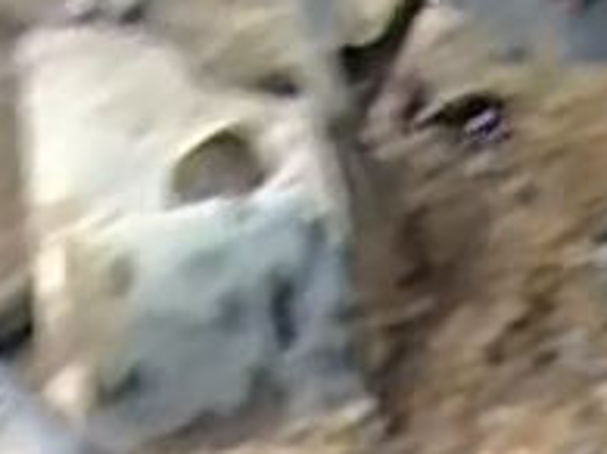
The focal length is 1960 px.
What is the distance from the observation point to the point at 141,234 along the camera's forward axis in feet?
2.517

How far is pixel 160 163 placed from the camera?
833 millimetres

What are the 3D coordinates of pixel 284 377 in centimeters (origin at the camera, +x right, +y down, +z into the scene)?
(-0.8, 6.1, 79.2)

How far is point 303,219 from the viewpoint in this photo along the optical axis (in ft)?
2.571

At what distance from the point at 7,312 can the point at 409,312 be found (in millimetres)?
177

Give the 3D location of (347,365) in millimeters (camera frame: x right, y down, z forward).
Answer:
(18, 57, 796)

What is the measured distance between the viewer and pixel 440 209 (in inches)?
37.43

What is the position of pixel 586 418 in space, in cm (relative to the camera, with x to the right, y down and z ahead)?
(12.1, 8.2, 83.0)

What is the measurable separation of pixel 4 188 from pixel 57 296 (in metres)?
0.166

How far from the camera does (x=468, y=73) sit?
1018 mm

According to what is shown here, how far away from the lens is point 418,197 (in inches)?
38.68

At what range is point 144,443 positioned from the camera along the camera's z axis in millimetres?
790

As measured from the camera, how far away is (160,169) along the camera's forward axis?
83.0 cm

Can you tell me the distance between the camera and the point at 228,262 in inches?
30.29

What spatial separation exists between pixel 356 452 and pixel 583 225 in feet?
0.620
